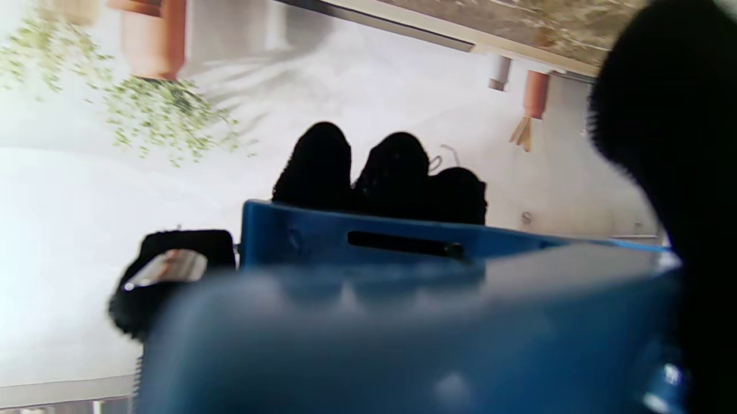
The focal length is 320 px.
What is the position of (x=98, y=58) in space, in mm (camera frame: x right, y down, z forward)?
(-369, -210, 442)

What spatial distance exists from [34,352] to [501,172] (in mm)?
903

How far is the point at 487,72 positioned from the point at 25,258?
87.0cm

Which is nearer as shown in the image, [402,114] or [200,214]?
[200,214]

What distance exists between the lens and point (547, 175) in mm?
761

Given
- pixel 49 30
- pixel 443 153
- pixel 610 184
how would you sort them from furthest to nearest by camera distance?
pixel 610 184 > pixel 443 153 > pixel 49 30

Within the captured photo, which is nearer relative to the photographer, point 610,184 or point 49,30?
point 49,30

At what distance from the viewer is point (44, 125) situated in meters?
0.434

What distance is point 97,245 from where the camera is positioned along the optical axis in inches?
18.82

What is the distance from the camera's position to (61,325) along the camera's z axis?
0.472 m

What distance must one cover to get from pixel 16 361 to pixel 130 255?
0.723 feet

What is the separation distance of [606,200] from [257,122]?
2.954 feet

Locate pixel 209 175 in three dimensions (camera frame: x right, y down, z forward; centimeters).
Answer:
(-24.4, -5.0, 51.9)

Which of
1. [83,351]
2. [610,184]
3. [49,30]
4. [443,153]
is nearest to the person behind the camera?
[49,30]

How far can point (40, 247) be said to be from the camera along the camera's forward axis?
17.85 inches

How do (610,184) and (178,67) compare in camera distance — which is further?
(610,184)

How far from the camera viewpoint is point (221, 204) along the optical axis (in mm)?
532

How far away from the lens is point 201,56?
1.596ft

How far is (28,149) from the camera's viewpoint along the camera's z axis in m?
0.433

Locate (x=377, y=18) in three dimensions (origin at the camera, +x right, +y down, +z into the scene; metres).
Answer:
(0.034, -0.325, 0.544)

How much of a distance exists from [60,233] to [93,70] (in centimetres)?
24.4

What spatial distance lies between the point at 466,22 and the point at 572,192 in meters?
0.538

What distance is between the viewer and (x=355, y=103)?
58.4 centimetres
